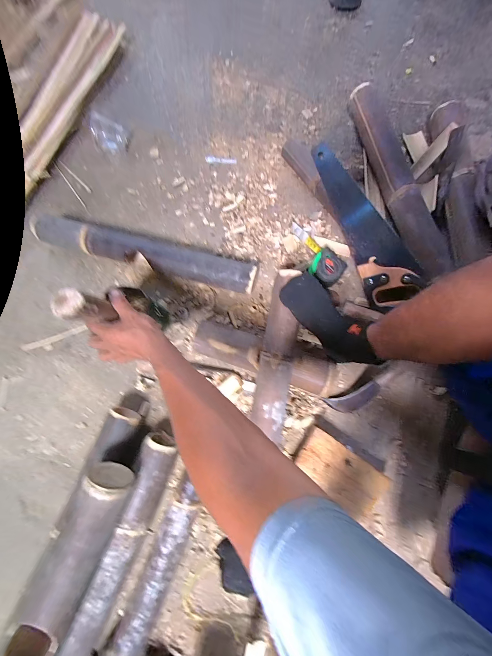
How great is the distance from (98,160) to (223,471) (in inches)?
33.39

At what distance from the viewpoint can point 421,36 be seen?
0.732 meters

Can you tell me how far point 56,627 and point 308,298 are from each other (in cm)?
64.7

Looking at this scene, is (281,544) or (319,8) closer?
(281,544)

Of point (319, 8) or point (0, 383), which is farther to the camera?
point (319, 8)

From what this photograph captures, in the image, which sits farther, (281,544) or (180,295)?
(180,295)

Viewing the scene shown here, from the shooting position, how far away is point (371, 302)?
56.0 cm

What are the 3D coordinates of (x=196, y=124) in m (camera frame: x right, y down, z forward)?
(-0.142, -0.578, 0.696)

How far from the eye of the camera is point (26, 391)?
1.808 feet

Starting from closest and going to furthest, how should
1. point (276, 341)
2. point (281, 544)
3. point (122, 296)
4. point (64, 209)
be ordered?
point (281, 544) → point (122, 296) → point (276, 341) → point (64, 209)

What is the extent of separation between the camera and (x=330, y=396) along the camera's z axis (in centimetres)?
54.9

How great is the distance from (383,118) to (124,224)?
0.732 m

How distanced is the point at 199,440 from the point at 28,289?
63.6 centimetres

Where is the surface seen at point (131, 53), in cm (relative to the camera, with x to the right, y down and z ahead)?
(-33.8, -81.2, 72.3)

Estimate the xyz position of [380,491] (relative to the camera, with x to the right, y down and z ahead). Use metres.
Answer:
(0.259, 0.314, 0.471)

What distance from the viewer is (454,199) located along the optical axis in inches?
22.74

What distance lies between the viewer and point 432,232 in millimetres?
553

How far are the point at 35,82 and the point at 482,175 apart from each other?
4.205 ft

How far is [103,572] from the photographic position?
420 mm

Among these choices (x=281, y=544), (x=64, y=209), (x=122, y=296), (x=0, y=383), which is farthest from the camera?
(x=64, y=209)

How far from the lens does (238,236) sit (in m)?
0.629

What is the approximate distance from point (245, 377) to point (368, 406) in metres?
0.280

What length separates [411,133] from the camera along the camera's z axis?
2.216ft
